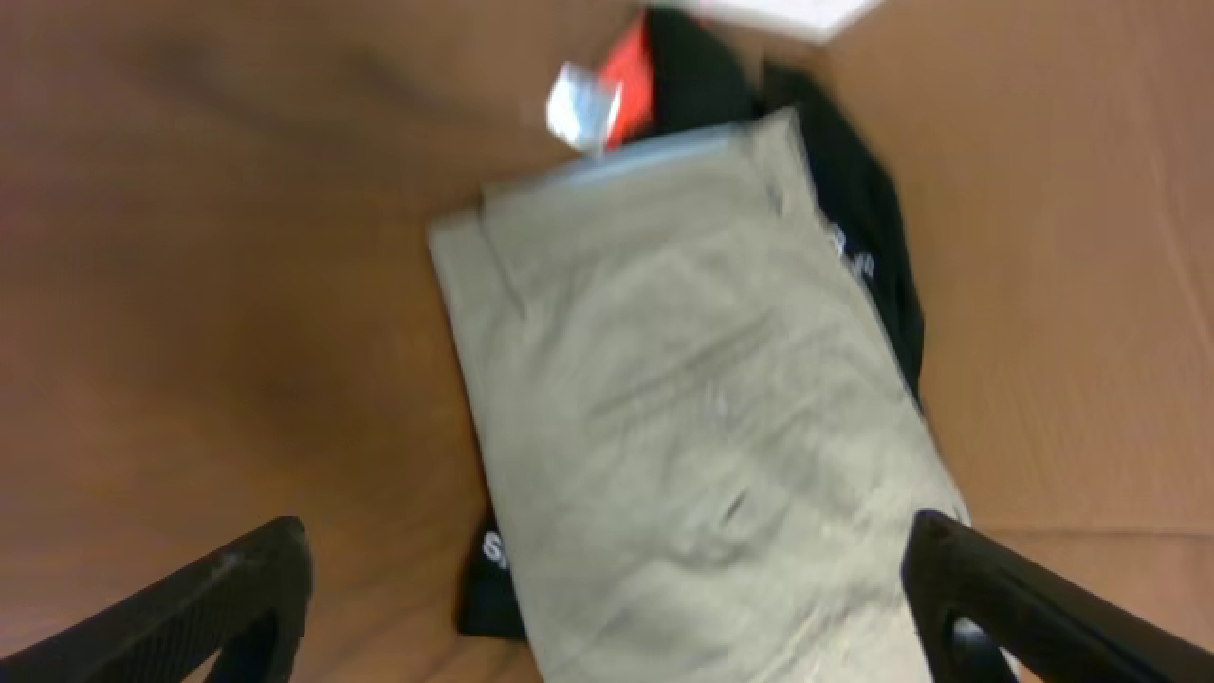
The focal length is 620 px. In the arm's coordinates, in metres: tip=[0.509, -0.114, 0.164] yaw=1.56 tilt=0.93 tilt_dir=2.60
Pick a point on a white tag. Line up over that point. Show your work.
White tag: pixel (613, 99)
Where the gripper would land: (348, 554)
Gap right in the image ~ 0.104 m
Gap up in the image ~ 0.241 m
Image right, in the arm's axes = (cos(yaw), sin(yaw)) = (cos(1.56), sin(1.56)) = (0.011, 1.000)
Image up, in the arm's axes = (-sin(yaw), cos(yaw)) = (-1.000, 0.011)
Move = gap right * image right + gap up * image up = 0.104 * (0.011, 1.000) + 0.241 * (-1.000, 0.011) = (-0.240, 0.107) m
Goal = tip + move = (0.509, -0.114) + (-0.240, 0.107) = (0.269, -0.007) m
Distance to move = sqrt((-0.240)**2 + 0.107**2) = 0.263 m
Lined up before the move (within 0.02 m)? 0.263 >= 0.02, so no
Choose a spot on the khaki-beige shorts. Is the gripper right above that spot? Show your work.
Khaki-beige shorts: pixel (702, 380)
Where the gripper would land: (348, 554)
Gap right in the image ~ 0.152 m
Gap up in the image ~ 0.084 m
Image right, in the arm's axes = (cos(yaw), sin(yaw)) = (cos(1.56), sin(1.56)) = (0.011, 1.000)
Image up, in the arm's axes = (-sin(yaw), cos(yaw)) = (-1.000, 0.011)
Move = gap right * image right + gap up * image up = 0.152 * (0.011, 1.000) + 0.084 * (-1.000, 0.011) = (-0.082, 0.153) m
Goal = tip + move = (0.509, -0.114) + (-0.082, 0.153) = (0.427, 0.039) m
Distance to move = sqrt((-0.082)**2 + 0.153**2) = 0.174 m
Lined up (within 0.02 m)? 0.174 >= 0.02, so no
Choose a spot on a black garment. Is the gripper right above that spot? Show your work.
Black garment: pixel (869, 200)
Where the gripper would land: (348, 554)
Gap right in the image ~ 0.301 m
Gap up in the image ~ 0.232 m
Image right, in the arm's axes = (cos(yaw), sin(yaw)) = (cos(1.56), sin(1.56)) = (0.011, 1.000)
Image up, in the arm's axes = (-sin(yaw), cos(yaw)) = (-1.000, 0.011)
Move = gap right * image right + gap up * image up = 0.301 * (0.011, 1.000) + 0.232 * (-1.000, 0.011) = (-0.229, 0.304) m
Goal = tip + move = (0.509, -0.114) + (-0.229, 0.304) = (0.280, 0.190) m
Distance to move = sqrt((-0.229)**2 + 0.304**2) = 0.381 m
Lined up (within 0.02 m)? 0.381 >= 0.02, so no
